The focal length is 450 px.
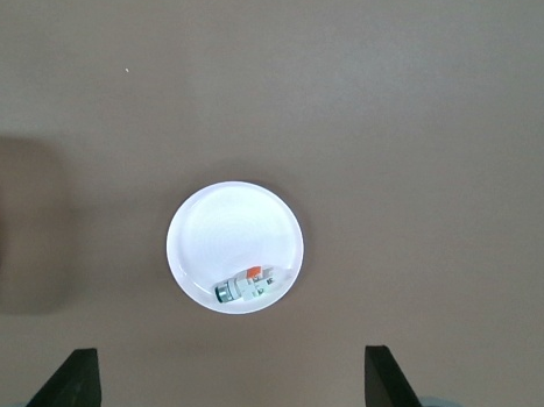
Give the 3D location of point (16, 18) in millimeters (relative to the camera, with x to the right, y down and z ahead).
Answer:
(-336, -245, 575)

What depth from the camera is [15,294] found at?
64.5 cm

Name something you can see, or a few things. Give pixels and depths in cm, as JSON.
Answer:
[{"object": "pale pink plate", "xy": [226, 226], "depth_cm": 61.1}, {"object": "small white switch", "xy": [245, 285], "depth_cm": 59.9}]

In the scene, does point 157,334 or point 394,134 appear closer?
point 394,134

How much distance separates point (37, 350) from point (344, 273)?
463 millimetres

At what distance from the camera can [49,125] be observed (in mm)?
600

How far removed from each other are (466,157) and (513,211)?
9.8 centimetres

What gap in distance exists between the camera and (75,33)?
57.8cm

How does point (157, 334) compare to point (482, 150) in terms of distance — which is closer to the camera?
point (482, 150)

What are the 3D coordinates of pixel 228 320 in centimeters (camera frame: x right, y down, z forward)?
(-6.2, 16.7, 64.6)

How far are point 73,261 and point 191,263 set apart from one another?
171 millimetres

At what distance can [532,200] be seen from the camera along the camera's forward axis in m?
0.607

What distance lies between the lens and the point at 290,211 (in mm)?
605

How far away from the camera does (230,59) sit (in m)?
0.581

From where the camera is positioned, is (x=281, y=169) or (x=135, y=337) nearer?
(x=281, y=169)

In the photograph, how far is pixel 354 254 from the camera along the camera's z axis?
625 mm

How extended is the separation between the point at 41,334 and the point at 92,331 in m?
0.077

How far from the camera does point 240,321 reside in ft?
2.119
